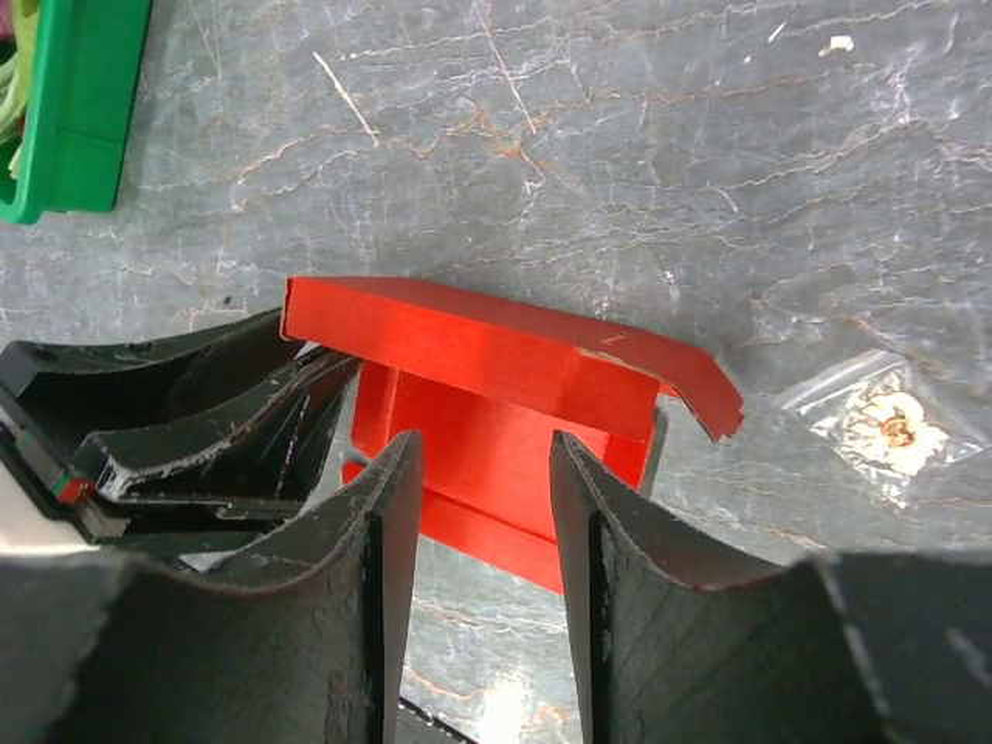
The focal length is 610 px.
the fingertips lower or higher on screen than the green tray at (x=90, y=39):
Lower.
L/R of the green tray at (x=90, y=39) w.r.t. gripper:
Left.
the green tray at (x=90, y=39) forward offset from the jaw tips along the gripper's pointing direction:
30.2 centimeters.
